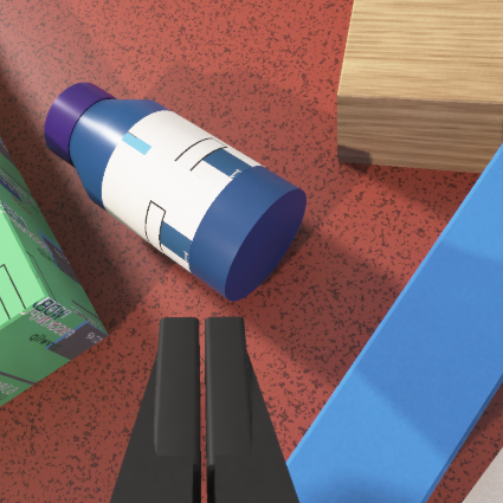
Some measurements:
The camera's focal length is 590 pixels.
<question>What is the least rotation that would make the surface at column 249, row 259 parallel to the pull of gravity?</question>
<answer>Approximately 0°.</answer>
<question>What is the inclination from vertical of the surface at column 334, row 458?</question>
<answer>Approximately 90°.</answer>
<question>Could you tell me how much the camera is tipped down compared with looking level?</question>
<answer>Approximately 67°.</answer>
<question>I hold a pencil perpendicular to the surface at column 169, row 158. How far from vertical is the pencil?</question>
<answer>Approximately 3°.</answer>
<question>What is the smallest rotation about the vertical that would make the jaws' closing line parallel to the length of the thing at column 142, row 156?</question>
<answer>Approximately 40°.</answer>
